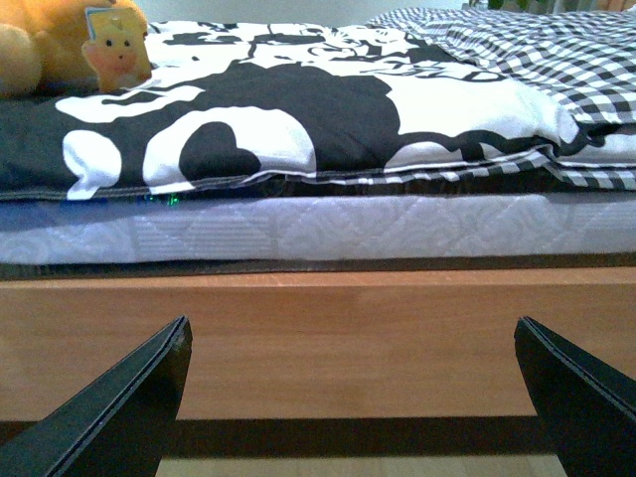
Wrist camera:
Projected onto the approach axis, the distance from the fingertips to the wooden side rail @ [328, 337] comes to 15.9 cm.
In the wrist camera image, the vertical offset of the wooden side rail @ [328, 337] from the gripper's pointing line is 15.3 cm down.
